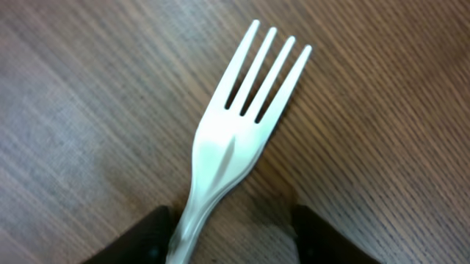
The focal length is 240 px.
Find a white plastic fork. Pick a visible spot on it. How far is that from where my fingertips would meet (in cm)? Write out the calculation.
Where the fingertips would meet: pixel (232, 216), depth ≈ 9.5 cm
White plastic fork: pixel (230, 138), depth ≈ 9.5 cm
Ahead = object depth − fingertip depth = 9.5 − 9.5 = 0.0 cm
Right of the fingertips ≈ -0.1 cm
Down from the fingertips ≈ -3.1 cm
Distance = √(ahead² + right² + down²) = √(0.0² + (-0.1)² + (-3.1)²) = 3.1 cm
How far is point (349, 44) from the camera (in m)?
0.093
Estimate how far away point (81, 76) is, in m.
0.095
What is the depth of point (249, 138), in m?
0.095
